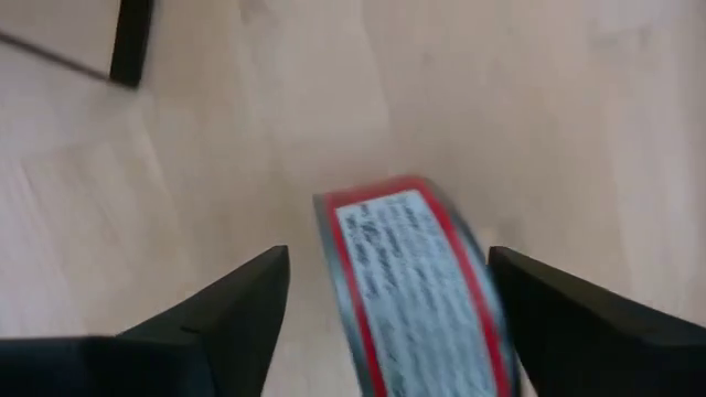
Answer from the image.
The gap between the jaw tips and the red-labelled tin at x=417, y=283 is about 3.3 centimetres.
